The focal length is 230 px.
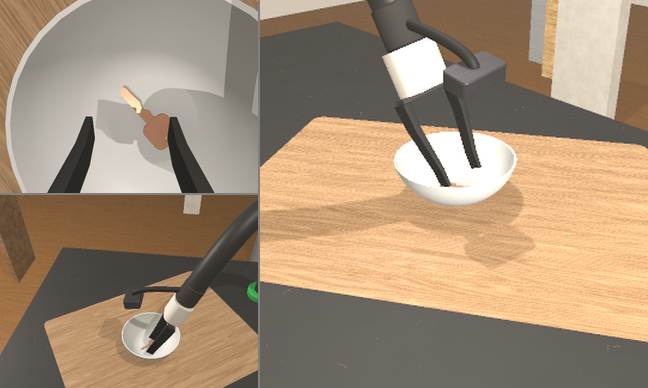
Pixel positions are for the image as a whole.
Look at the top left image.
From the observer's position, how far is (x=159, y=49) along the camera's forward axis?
15.0 centimetres

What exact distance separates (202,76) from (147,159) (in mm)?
73

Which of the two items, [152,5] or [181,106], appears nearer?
[152,5]

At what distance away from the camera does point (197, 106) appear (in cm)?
15.9

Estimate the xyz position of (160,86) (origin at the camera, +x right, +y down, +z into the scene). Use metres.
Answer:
(0.023, -0.007, 0.161)

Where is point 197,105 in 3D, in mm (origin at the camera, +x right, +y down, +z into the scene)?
(48, 6, 159)

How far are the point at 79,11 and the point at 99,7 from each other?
11mm

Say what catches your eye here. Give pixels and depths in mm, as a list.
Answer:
- key (153, 124): 162 mm
- bowl (159, 69): 158 mm

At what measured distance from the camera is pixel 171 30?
0.137 m

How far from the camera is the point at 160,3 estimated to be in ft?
0.392

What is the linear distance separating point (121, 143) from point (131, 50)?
6.9cm

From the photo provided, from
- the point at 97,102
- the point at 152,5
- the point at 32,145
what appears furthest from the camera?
the point at 97,102

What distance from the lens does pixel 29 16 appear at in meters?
0.170

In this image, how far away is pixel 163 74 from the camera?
0.521ft

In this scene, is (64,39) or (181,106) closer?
(64,39)

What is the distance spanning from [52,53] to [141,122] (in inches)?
3.08

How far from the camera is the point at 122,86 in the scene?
16.4cm

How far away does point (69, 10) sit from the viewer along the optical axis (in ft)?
0.371
